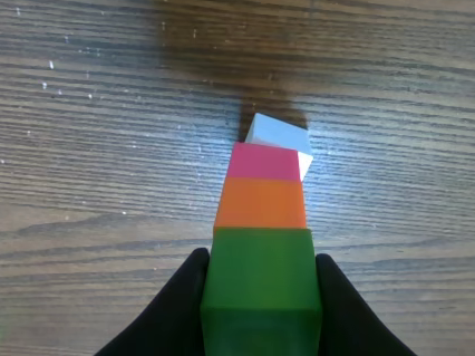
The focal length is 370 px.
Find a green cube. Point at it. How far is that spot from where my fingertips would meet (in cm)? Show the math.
Where the fingertips would meet: pixel (260, 271), depth ~ 9.9 cm
Green cube: pixel (262, 315), depth ~ 7.7 cm
Ahead = object depth - fingertip depth = 7.7 - 9.9 = -2.2 cm
Right of the fingertips ~ 0.0 cm
Down from the fingertips ~ 0.3 cm
Total distance = sqrt(ahead**2 + right**2 + down**2) = sqrt((-2.2)**2 + 0.0**2 + 0.3**2) = 2.2 cm
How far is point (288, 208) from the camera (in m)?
0.106
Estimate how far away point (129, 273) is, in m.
0.217
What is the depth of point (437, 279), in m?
0.210
